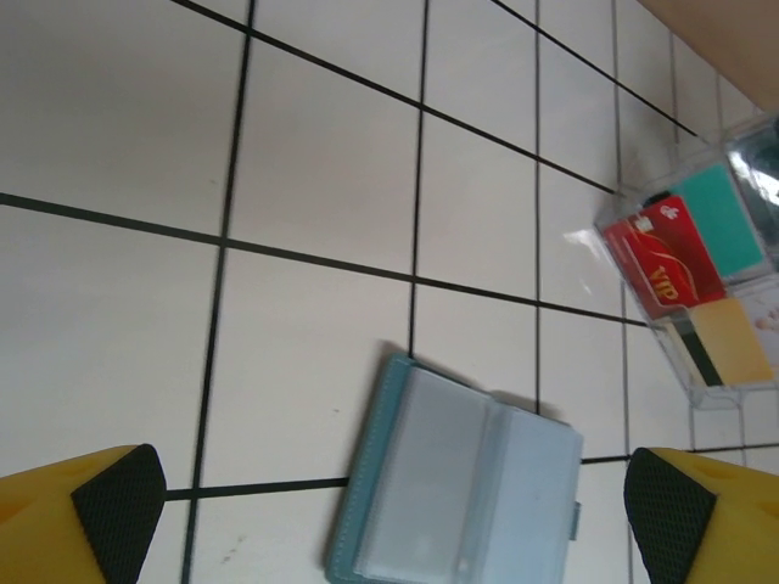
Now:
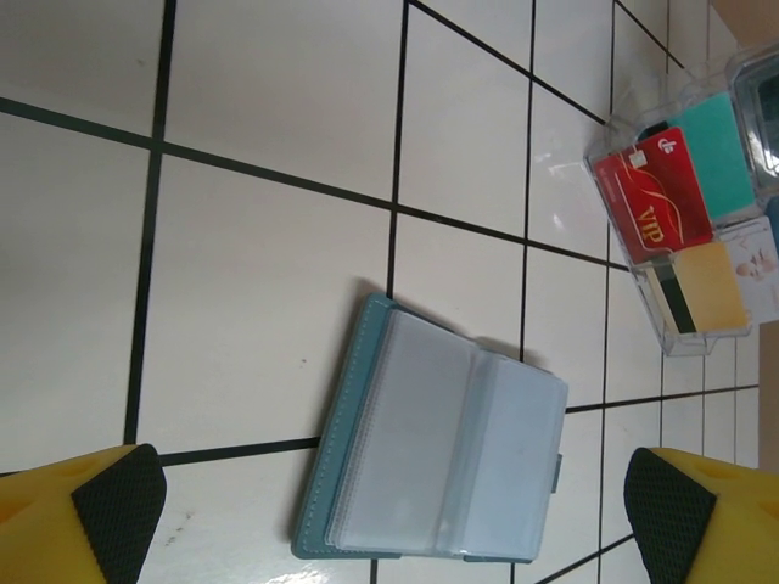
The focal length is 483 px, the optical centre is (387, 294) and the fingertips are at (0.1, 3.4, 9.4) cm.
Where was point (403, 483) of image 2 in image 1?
[423, 522]
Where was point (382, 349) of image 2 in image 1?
[403, 402]
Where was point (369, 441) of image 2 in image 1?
[391, 482]
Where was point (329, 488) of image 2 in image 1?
[357, 522]
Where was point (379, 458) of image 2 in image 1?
[400, 497]
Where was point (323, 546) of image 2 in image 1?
[351, 575]
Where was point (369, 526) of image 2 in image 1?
[393, 559]
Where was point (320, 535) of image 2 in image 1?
[349, 565]
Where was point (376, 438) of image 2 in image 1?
[398, 481]
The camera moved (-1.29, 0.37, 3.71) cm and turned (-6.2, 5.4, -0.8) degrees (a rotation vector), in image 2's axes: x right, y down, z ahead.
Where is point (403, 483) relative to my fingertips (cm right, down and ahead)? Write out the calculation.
Same point in image 1: (423, 522)
Lens distortion: small
Without the rotation = (423, 522) rotated by (6.2, -5.4, 0.8) degrees = (374, 461)
Disparity in x = 374 − 403 = -29 px
Pixels from centre = 374 − 387 = -13 px
Depth = (focal length × move right − pixels from centre × move ahead) / disparity = (483 × (-1.29) − (-13) × 3.71) / (-29) = (-623.07 − (-48.23)) / (-29) = -574.84 / (-29) = 19.8 cm
Right of the camera = (x − centre x) × depth / focal length = (403 − 387) × 19.8 / 483 = 0.7 cm
Down from the camera = (y − centre y) × depth / focal length = (483 − 294) × 19.8 / 483 = 7.7 cm
From the fingertips = (right, down, depth) − fingertips = (0.7, 7.7, 19.8) − (0.1, 3.4, 9.4) = (0.6, 4.3, 10.4) cm
If I closed now, would that point be between the fingertips? no
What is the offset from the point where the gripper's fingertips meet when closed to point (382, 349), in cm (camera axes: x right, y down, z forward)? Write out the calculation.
Same point in image 1: (403, 402)
Lens distortion: small
Without the rotation = (403, 402) rotated by (6.2, -5.4, 0.8) degrees = (356, 348)
Disparity in x = 356 − 382 = -26 px
Pixels from centre = 356 − 387 = -31 px
Depth = (focal length × move right − pixels from centre × move ahead) / disparity = (483 × (-1.29) − (-31) × 3.71) / (-26) = (-623.07 − (-115.01)) / (-26) = -508.06 / (-26) = 19.5 cm
Right of the camera = (x − centre x) × depth / focal length = (382 − 387) × 19.5 / 483 = -0.2 cm
Down from the camera = (y − centre y) × depth / focal length = (349 − 294) × 19.5 / 483 = 2.2 cm
From the fingertips = (right, down, depth) − fingertips = (-0.2, 2.2, 19.5) − (0.1, 3.4, 9.4) = (-0.3, -1.2, 10.1) cm
If I closed now, would that point be between the fingertips? no
